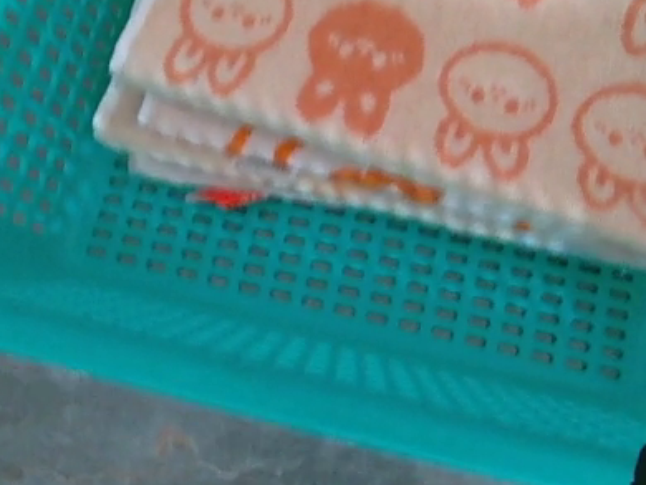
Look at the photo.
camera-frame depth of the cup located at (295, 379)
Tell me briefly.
I don't see the cup anywhere in the frame.
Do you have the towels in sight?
Yes
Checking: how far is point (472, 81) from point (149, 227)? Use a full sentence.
The real-world distance between point (472, 81) and point (149, 227) is approximately 0.161 metres.
